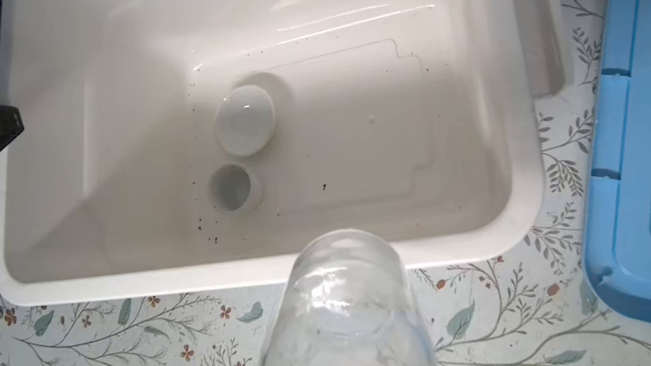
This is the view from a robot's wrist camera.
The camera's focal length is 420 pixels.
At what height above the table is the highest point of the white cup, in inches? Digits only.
1.3

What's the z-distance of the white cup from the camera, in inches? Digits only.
16.2

